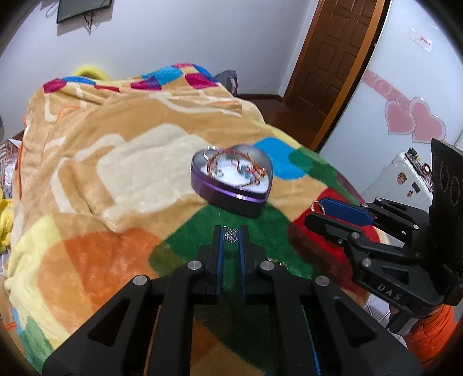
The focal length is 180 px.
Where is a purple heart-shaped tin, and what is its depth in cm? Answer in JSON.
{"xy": [231, 197], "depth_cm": 18.2}
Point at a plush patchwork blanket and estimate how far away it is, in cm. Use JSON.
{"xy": [116, 162], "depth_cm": 21.2}
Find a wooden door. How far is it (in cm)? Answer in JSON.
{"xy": [333, 58], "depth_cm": 120.9}
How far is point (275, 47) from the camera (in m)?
1.406
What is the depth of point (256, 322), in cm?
11.6
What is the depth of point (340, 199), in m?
0.241
